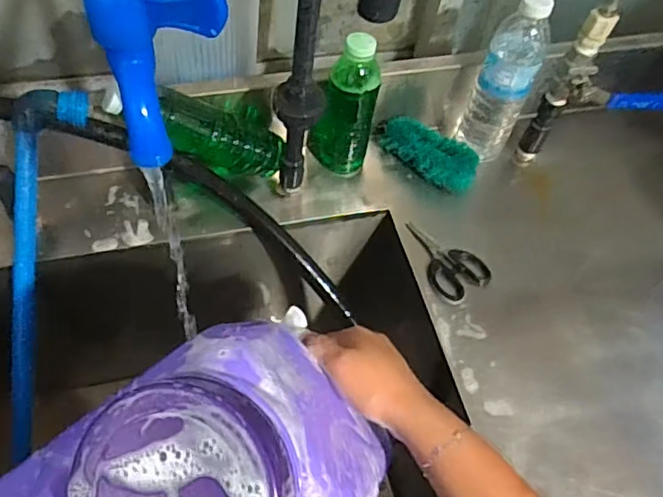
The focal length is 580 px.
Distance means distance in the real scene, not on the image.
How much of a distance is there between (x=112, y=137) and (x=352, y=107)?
0.863 feet

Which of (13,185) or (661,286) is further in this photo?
(661,286)

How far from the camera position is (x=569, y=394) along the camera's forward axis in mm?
588

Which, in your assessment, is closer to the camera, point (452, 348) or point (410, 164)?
point (452, 348)

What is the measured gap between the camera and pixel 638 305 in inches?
25.80

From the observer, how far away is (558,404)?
579mm

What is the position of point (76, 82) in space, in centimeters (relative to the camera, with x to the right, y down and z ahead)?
(-34.0, -22.1, 74.9)

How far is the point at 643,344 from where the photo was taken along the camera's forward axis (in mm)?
630

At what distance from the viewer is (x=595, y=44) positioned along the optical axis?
61.0 centimetres

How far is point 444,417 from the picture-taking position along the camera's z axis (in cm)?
40.5

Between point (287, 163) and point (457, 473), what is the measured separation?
37.9 cm

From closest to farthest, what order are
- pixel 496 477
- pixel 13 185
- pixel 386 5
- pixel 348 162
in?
pixel 386 5 → pixel 496 477 → pixel 13 185 → pixel 348 162

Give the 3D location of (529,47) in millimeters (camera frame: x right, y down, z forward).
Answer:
(208, -213, 624)

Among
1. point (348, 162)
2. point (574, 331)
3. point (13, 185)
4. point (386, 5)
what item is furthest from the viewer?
point (348, 162)

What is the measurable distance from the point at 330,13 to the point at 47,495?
2.075ft

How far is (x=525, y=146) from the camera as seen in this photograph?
748 mm

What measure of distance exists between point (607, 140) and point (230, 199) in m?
0.532

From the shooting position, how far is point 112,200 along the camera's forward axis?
658mm

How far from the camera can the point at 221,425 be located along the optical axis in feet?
0.962

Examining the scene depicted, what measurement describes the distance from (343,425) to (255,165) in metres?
0.348

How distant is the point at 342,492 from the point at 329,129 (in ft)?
1.465

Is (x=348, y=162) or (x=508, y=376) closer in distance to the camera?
(x=508, y=376)

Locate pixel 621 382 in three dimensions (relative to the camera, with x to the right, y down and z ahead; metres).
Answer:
(0.293, 0.137, 0.608)
